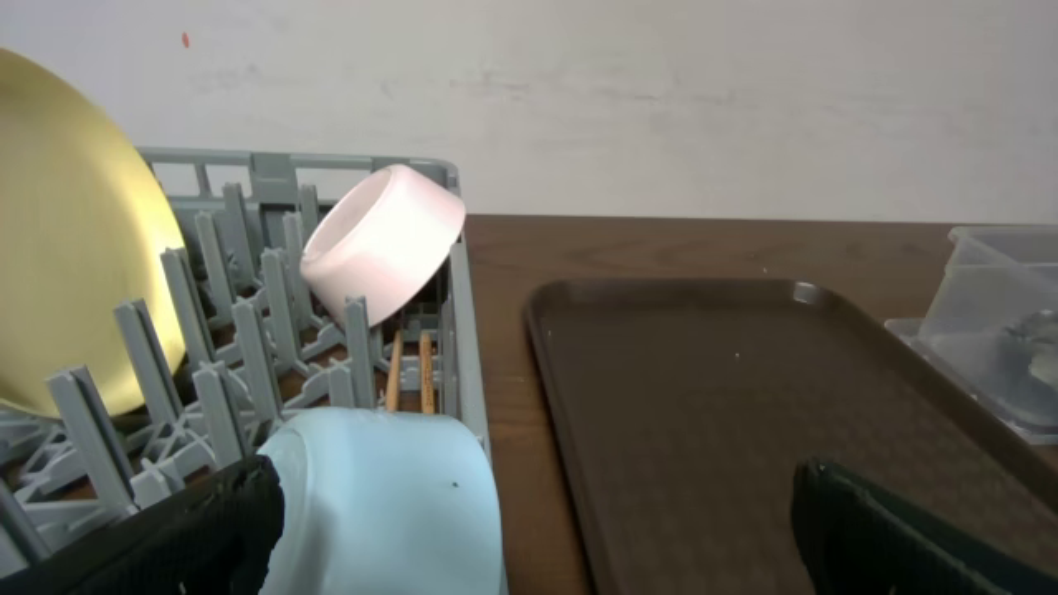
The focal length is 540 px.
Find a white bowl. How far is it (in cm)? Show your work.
Position in the image: (384, 238)
Opposite edges: (323, 301), (438, 186)
Apparent size = sqrt((438 - 323)^2 + (301 - 186)^2) = 163 px
Actual size ≈ 10.2 cm
Distance from the camera = focal length * actual size / apparent size = 540 * 10.2 / 163 = 33.8 cm
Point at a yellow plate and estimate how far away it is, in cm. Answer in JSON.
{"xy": [90, 228], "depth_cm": 30.2}
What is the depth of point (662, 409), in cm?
35.7
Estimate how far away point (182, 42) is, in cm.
48.2
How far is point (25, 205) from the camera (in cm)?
27.5
